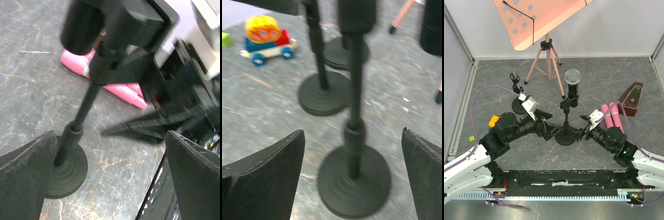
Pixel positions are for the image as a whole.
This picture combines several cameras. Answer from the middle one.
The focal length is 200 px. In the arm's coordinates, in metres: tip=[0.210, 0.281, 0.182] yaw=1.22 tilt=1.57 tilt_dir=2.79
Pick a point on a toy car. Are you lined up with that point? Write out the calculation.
Toy car: at (267, 38)
Where the gripper would land, going straight down: (353, 193)
Error right in the picture ≈ -0.185 m
Error up in the picture ≈ 0.301 m
Picture right, in the arm's axes = (cos(yaw), sin(yaw)) = (cos(1.22), sin(1.22)) = (0.344, 0.939)
Picture up, in the arm's axes = (-sin(yaw), cos(yaw)) = (-0.939, 0.344)
Move = error right × picture right + error up × picture up = -0.185 × (0.344, 0.939) + 0.301 × (-0.939, 0.344) = (-0.346, -0.070) m
Target = tip + move = (0.210, 0.281) + (-0.346, -0.070) = (-0.136, 0.211) m
Distance to move = √((-0.346)² + (-0.070)²) = 0.353 m
Lined up (within 0.02 m)? 0.353 ≥ 0.02, so no
